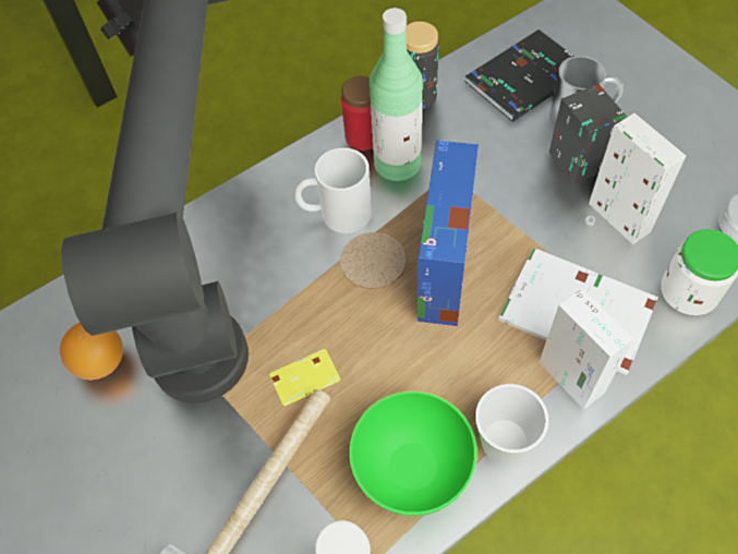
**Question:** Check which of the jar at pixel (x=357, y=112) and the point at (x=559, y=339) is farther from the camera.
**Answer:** The jar at pixel (x=357, y=112), I'd say.

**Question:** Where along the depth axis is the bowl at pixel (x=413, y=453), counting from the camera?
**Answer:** That's 1048mm.

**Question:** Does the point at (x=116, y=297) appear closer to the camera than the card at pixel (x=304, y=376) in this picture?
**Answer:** yep

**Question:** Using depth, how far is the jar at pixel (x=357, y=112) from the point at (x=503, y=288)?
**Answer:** Somewhere around 353mm.

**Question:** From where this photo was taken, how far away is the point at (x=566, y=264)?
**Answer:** I'd say 1179mm.

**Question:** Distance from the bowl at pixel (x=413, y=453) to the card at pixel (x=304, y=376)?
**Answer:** Around 187mm, point to point.

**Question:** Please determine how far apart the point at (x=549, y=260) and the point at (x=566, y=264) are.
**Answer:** 25mm or so.

